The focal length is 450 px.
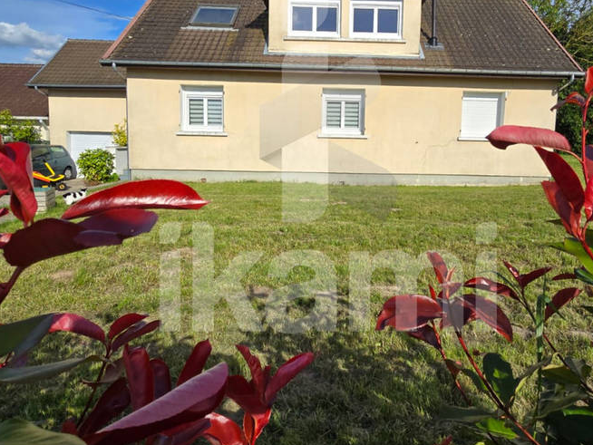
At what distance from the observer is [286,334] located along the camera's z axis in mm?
2923

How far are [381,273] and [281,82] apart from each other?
6.52m

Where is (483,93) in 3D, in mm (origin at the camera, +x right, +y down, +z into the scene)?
(4087, -2815, 9341)

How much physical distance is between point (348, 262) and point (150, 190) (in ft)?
12.9

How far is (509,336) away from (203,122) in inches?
374

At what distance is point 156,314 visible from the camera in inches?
130

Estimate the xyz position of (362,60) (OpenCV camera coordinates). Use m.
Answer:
(1.39, -3.44, 9.16)

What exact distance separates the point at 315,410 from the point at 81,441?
82.6 inches

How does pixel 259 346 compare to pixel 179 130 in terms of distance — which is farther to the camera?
pixel 179 130

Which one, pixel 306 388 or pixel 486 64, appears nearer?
pixel 306 388

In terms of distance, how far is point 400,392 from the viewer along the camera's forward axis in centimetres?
227

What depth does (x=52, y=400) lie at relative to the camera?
92.6 inches

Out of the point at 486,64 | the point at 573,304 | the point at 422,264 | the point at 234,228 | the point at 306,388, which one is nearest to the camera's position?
the point at 306,388

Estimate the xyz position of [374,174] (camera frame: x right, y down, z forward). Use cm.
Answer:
(170, -107, 966)

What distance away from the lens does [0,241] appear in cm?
61

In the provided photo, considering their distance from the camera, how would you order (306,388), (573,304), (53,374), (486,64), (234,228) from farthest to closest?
(486,64), (234,228), (573,304), (306,388), (53,374)

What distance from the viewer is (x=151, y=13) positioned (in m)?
10.2

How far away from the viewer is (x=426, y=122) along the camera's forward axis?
9.46 metres

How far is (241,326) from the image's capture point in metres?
3.05

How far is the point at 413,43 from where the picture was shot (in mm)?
9196

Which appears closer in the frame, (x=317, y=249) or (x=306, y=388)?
(x=306, y=388)

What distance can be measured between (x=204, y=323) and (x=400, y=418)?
59.8 inches

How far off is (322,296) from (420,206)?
405cm
